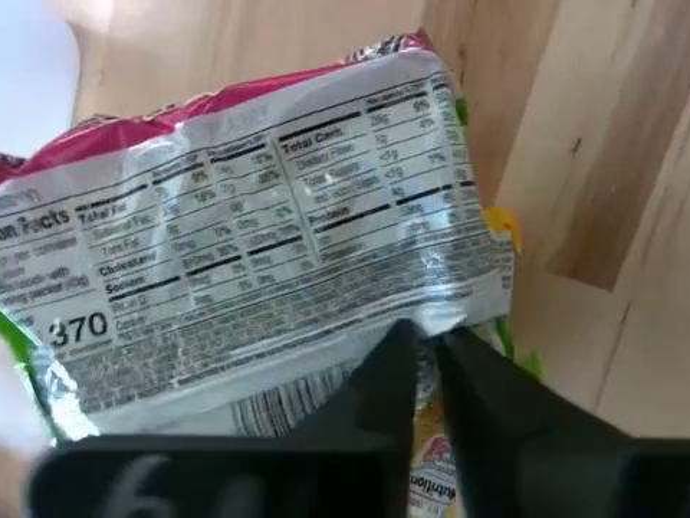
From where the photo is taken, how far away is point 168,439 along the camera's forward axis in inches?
1.45

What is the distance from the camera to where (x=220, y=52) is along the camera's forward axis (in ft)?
0.608

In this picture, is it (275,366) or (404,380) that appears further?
(275,366)

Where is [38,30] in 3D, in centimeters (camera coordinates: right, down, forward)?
(-13.5, -10.1, 21.9)

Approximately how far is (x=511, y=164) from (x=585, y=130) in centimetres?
2.5

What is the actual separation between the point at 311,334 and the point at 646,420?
0.369ft

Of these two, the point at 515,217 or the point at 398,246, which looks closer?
the point at 398,246

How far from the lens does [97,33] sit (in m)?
0.207

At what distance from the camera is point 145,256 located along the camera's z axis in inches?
4.26

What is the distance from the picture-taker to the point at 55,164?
0.109 meters

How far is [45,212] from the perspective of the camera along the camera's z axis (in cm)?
10.9

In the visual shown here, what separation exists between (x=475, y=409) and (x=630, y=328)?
0.095 metres

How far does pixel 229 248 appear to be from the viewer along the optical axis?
0.351ft

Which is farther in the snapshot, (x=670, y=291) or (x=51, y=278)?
(x=670, y=291)

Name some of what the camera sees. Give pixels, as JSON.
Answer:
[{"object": "yellow packet", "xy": [433, 468]}]

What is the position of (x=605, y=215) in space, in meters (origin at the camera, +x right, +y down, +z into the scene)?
(0.081, -0.014, 0.138)

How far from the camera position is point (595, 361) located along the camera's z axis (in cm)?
14.2

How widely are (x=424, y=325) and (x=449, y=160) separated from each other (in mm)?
37
